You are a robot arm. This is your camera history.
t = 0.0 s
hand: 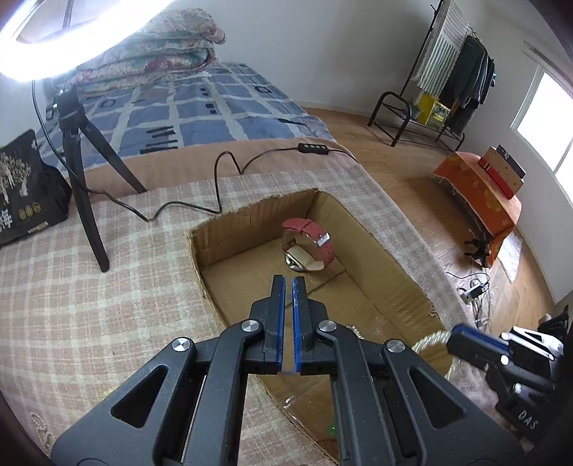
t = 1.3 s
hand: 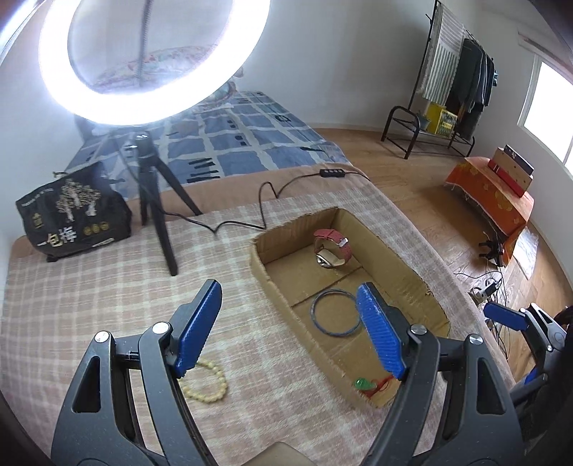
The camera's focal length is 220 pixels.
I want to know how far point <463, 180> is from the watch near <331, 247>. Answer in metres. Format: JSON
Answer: {"value_m": 1.507}
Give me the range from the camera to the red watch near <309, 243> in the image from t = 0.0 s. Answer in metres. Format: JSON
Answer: {"value_m": 0.207}
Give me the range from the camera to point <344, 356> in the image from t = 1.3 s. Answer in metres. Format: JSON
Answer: {"value_m": 0.234}
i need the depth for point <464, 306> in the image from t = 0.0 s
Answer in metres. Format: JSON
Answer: {"value_m": 0.257}
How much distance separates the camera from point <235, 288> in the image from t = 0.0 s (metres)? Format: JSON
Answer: {"value_m": 0.213}
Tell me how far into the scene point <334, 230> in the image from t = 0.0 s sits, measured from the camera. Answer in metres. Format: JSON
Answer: {"value_m": 0.261}
